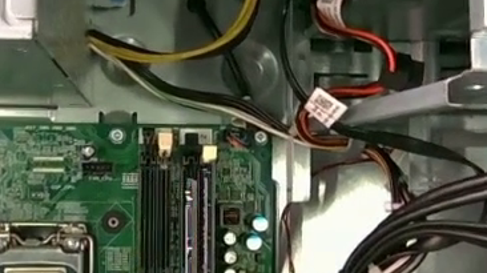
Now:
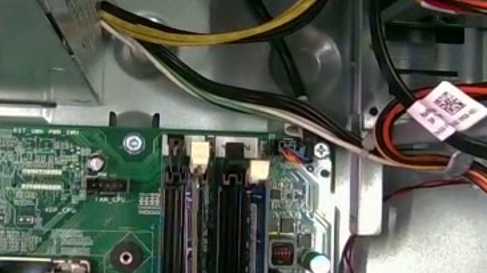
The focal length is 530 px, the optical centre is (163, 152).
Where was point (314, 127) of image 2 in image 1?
[253, 119]
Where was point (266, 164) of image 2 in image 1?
[215, 148]
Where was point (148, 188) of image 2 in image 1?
[129, 169]
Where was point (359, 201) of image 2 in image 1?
[293, 176]
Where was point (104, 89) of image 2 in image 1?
[93, 94]
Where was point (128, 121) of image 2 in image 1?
[113, 119]
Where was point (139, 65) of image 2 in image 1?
[120, 75]
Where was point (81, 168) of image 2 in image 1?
[78, 155]
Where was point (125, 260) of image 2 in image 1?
[113, 224]
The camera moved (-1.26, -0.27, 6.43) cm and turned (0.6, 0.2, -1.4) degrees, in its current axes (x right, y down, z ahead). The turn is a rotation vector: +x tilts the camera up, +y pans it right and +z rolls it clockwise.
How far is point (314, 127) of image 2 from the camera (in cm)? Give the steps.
Same point in image 1: (253, 119)
Lens distortion: small
With the camera's turn undone = (253, 119) rotated by (-0.6, -0.2, 1.4) degrees = (252, 127)
Parallax in x = 252 − 314 = -62 px
Pixels from centre = 252 − 163 = 89 px
Depth = (focal length × move right − pixels from centre × move ahead) / parallax = (530 × (-1.26) − 89 × 6.43) / (-62) = (-667.8 − 572.27) / (-62) = -1240.07 / (-62) = 20.0 cm
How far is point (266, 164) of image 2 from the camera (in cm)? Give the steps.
Same point in image 1: (215, 148)
Lens distortion: small
With the camera's turn undone = (215, 148) rotated by (-0.6, -0.2, 1.4) degrees = (213, 155)
Parallax in x = 213 − 266 = -53 px
Pixels from centre = 213 − 163 = 50 px
Depth = (focal length × move right − pixels from centre × move ahead) / parallax = (530 × (-1.26) − 50 × 6.43) / (-53) = (-667.8 − 321.5) / (-53) = -989.3 / (-53) = 18.7 cm
